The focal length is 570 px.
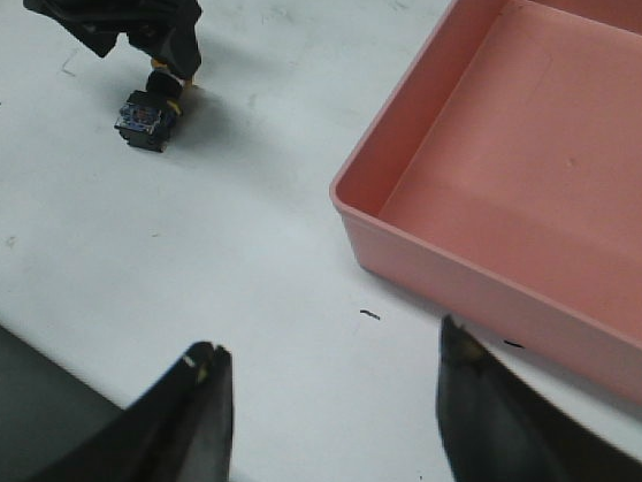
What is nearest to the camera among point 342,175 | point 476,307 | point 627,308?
point 342,175

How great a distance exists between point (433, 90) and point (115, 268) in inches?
10.76

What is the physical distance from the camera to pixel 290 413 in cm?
37.4

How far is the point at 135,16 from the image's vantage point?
0.359 meters

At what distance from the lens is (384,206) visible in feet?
1.409

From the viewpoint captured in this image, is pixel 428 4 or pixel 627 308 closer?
pixel 627 308

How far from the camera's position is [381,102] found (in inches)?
18.80

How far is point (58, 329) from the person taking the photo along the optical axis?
0.412 m

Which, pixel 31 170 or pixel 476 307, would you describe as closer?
pixel 476 307

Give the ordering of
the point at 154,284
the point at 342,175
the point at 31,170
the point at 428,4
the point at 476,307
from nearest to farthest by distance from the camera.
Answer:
the point at 342,175 < the point at 476,307 < the point at 154,284 < the point at 31,170 < the point at 428,4

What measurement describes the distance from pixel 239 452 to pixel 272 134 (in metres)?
0.249

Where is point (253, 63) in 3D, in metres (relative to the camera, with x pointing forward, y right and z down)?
(0.510, -0.061, -0.160)

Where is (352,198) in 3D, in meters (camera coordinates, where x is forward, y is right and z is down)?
(0.359, 0.020, -0.027)

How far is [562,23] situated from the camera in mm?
492

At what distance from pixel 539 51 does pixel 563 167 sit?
118 millimetres

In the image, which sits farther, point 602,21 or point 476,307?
point 602,21

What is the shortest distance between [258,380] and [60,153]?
10.38 inches

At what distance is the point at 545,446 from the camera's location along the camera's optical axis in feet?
0.240

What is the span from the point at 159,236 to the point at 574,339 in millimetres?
298

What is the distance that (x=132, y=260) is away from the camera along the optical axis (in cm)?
43.2

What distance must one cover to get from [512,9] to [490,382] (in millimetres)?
495

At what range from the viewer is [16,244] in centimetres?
44.6

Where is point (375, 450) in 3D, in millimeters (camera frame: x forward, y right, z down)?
(360, 34, 131)
